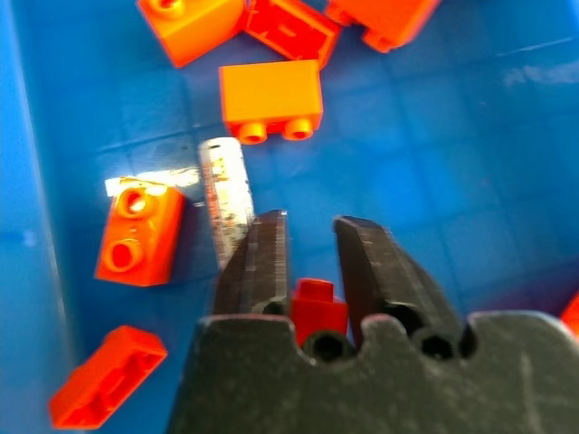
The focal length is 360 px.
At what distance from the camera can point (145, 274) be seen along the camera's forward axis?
0.101m

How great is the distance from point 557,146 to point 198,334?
13.9cm

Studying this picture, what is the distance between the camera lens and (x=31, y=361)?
0.335 feet

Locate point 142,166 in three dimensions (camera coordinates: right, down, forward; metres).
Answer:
(-0.050, -0.017, 0.125)

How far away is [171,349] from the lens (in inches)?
4.53

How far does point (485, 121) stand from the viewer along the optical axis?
0.129 m

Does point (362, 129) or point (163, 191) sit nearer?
point (163, 191)

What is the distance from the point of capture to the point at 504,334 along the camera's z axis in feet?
0.188

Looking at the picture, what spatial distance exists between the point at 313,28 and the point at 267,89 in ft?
0.089

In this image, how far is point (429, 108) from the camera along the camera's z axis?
0.423 ft

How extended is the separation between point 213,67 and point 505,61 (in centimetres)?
10.9

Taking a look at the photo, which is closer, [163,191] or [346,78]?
[163,191]

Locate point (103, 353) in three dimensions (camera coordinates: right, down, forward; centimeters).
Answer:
(-5.1, 3.9, 10.0)

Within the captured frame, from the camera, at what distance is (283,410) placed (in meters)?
0.047

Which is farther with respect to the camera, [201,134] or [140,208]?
[201,134]

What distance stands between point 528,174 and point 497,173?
1.1cm

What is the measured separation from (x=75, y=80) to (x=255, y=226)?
89mm

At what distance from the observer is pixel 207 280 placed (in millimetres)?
119

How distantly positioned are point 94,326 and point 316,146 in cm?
9.6

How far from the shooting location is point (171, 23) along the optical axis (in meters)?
0.111

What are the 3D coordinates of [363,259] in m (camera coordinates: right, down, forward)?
(0.018, 0.010, 0.084)
